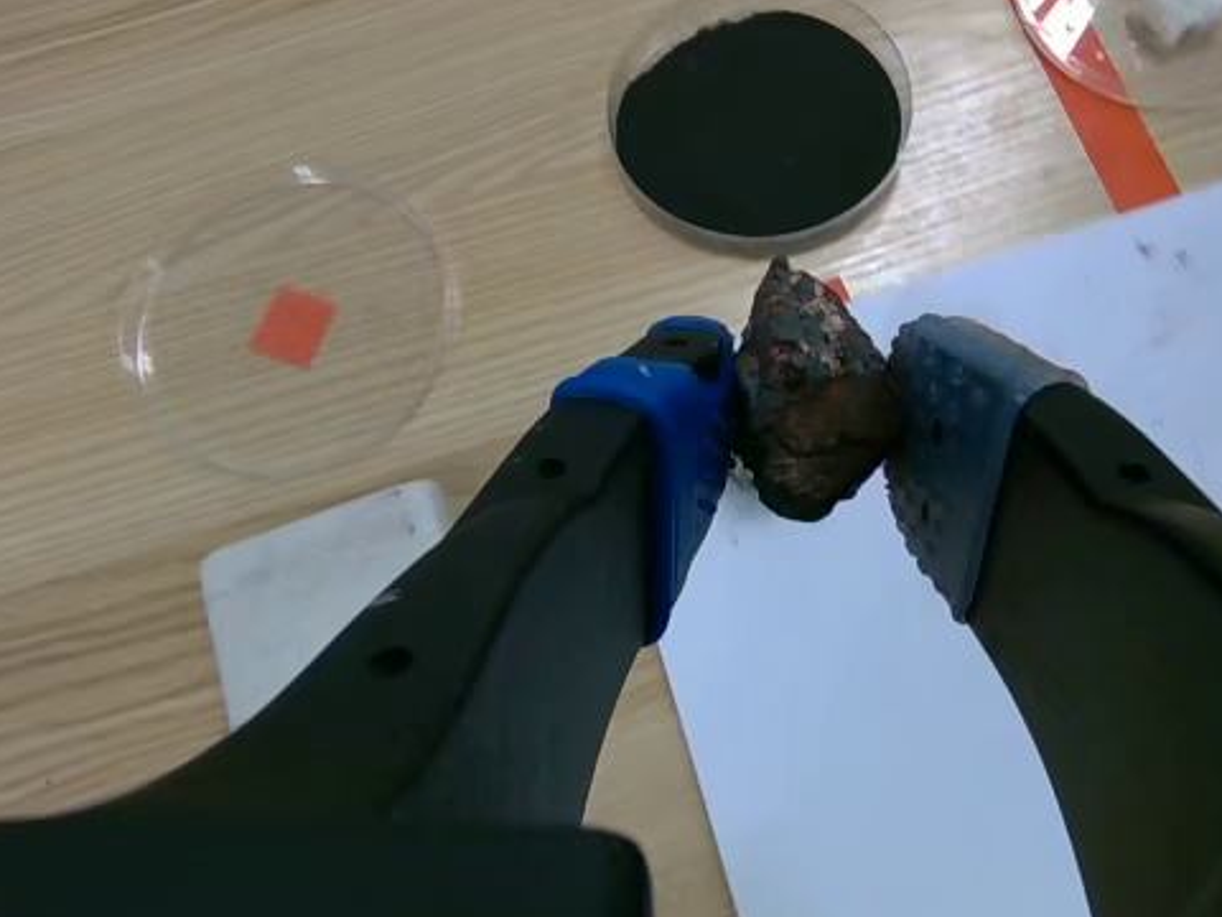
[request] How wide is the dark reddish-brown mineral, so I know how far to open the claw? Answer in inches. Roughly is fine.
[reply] 1in
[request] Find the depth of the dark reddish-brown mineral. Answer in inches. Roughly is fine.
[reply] 5in
